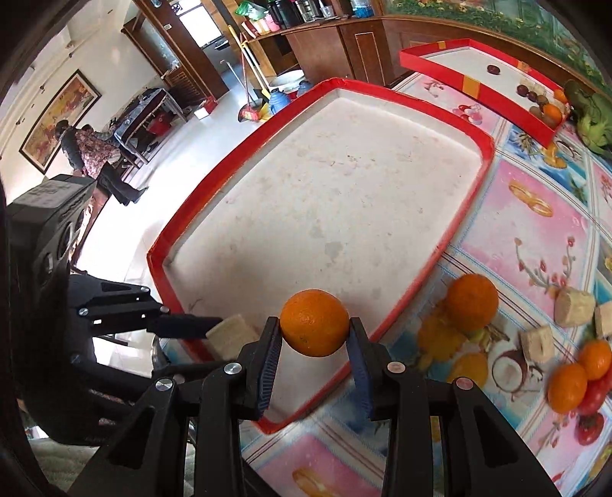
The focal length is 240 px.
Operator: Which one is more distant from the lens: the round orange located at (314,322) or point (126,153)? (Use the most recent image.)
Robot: Point (126,153).
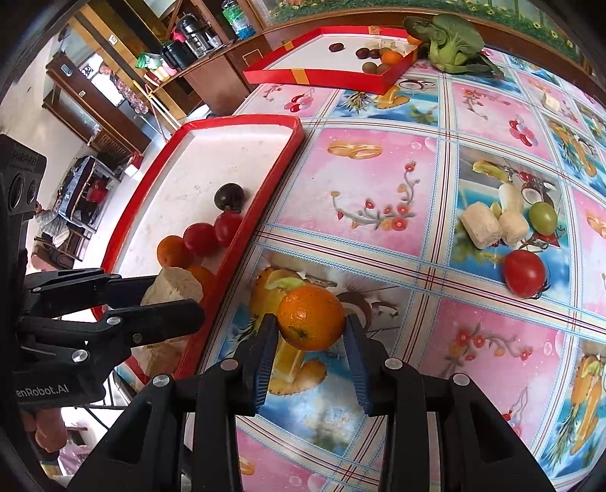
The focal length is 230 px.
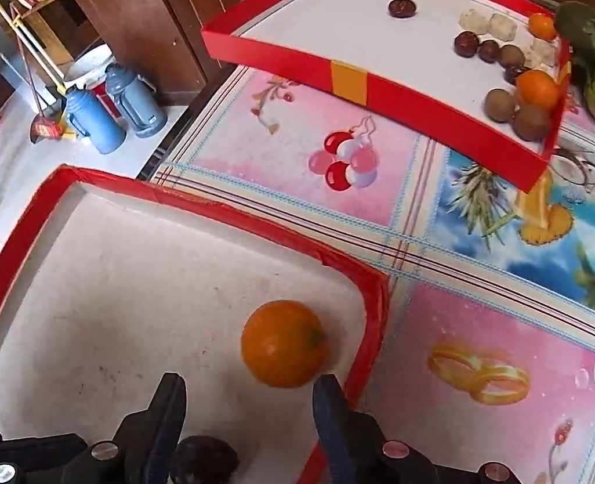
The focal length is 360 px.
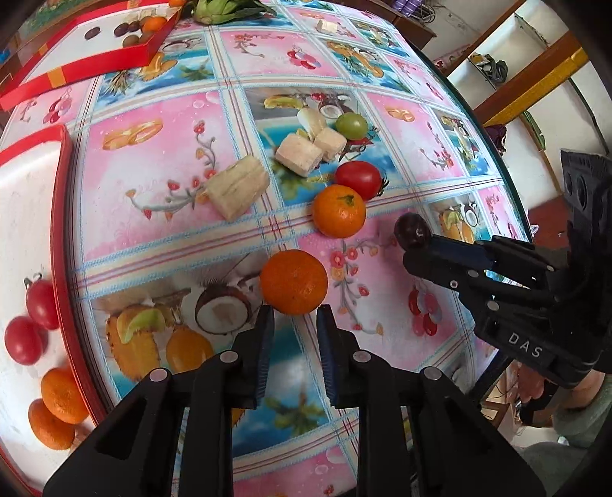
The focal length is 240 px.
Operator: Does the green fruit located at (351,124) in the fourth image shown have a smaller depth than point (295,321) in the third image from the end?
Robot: No.
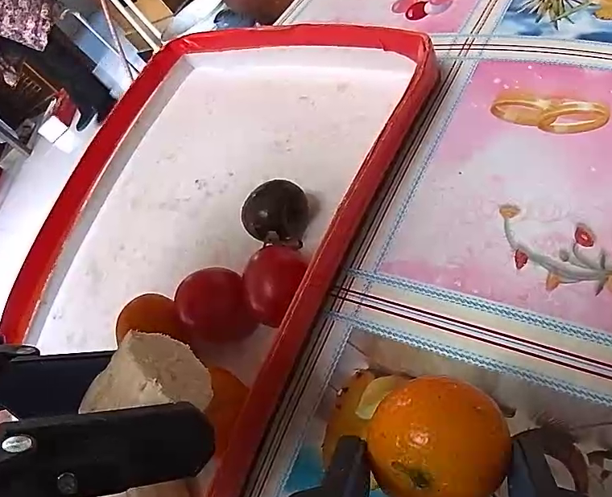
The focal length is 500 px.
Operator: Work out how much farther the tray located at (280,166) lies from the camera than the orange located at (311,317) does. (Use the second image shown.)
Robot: About 9.1cm.
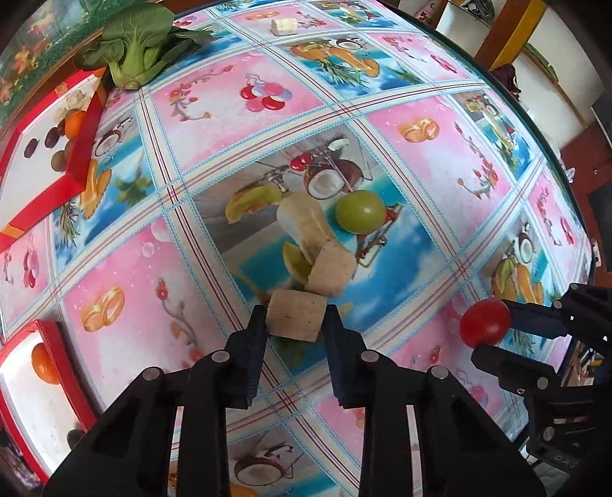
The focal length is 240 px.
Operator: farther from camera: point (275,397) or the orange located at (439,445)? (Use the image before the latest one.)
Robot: Point (275,397).
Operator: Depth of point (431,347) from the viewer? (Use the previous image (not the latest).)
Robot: About 17.0cm.
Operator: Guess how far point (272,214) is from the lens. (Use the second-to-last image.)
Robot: About 20.9cm.
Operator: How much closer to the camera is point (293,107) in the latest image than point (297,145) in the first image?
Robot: 6.5cm.
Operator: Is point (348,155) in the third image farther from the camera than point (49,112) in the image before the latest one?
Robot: No.
